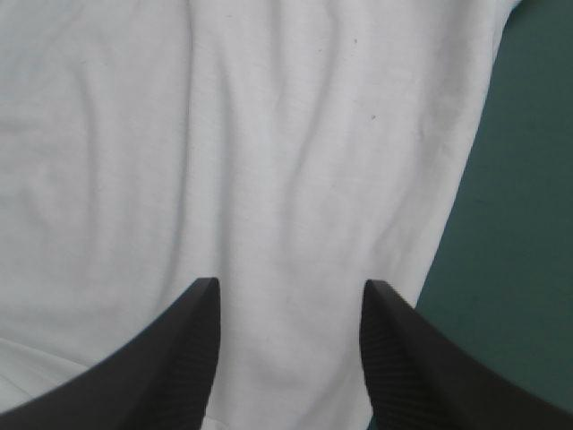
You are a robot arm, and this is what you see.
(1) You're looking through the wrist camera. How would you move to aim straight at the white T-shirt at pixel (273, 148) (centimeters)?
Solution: Left 0.9 centimeters; up 0.5 centimeters.
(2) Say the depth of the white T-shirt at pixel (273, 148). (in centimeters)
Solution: ~26.6 centimeters.
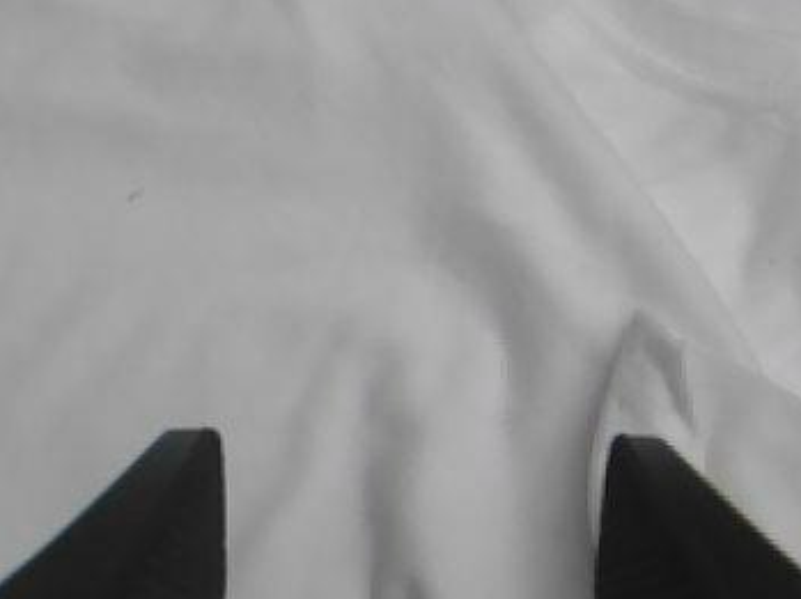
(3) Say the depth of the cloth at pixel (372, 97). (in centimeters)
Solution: ~35.4 centimeters.
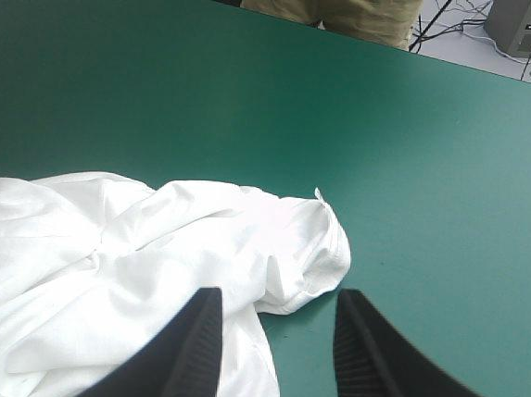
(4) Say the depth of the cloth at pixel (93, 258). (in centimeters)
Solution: ~35.8 centimeters.
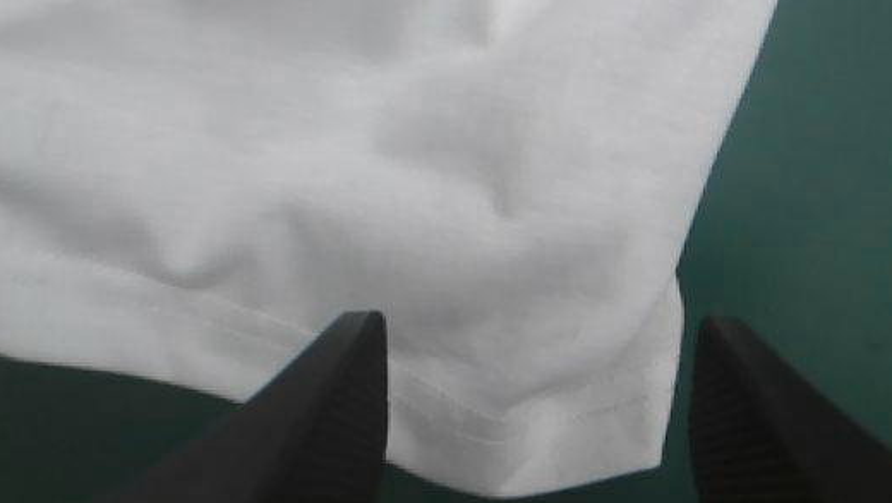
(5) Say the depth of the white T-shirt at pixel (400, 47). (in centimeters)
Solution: ~18.5 centimeters.
